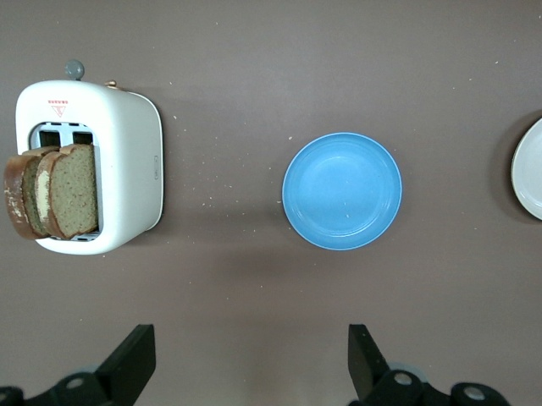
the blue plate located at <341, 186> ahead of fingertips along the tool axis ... 40.4 centimeters
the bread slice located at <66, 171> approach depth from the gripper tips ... 21.0 centimeters
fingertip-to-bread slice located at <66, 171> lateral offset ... 22.4 centimeters to the left
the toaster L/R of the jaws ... Left
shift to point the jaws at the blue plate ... 12.5 centimeters to the right, then 6.2 centimeters up
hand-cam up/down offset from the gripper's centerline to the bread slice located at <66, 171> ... 8.4 centimeters up
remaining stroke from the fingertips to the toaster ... 24.1 centimeters
